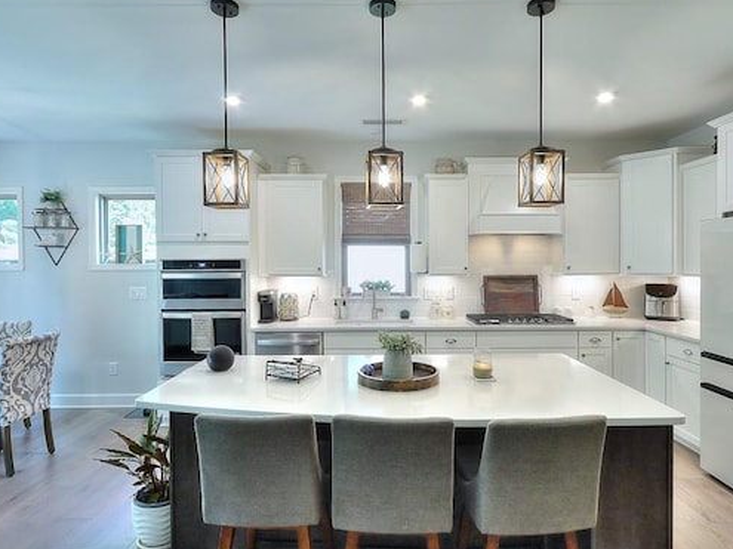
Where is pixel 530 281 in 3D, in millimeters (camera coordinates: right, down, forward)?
(1717, 77, 4795)

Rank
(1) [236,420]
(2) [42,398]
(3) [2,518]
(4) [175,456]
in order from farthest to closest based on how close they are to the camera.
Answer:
(2) [42,398] → (3) [2,518] → (4) [175,456] → (1) [236,420]

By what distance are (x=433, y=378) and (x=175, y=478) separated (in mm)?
1296

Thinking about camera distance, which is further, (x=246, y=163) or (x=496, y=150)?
(x=496, y=150)

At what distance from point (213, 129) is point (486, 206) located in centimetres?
274

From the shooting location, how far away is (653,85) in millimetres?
3273

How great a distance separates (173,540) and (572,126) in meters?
4.39

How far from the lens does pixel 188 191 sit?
4.32 meters

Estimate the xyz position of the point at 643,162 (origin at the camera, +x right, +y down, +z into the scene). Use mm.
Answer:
(2583, -1048, 4258)

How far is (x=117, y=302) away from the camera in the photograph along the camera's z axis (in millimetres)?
4935

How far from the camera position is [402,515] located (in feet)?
5.39

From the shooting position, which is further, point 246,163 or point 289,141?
point 289,141

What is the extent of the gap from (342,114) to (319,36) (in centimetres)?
135

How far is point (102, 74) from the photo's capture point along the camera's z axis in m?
3.20

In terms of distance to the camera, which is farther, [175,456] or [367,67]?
[367,67]

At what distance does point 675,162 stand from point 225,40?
12.5 ft

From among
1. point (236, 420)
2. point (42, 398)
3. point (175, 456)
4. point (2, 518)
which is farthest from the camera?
point (42, 398)

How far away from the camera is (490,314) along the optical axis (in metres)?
4.70

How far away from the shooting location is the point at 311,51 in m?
2.80

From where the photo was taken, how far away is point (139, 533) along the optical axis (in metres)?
2.45

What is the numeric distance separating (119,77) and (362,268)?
104 inches

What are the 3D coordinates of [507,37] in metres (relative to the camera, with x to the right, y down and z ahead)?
(0.80, -1.34, 2.62)

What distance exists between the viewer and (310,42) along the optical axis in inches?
106
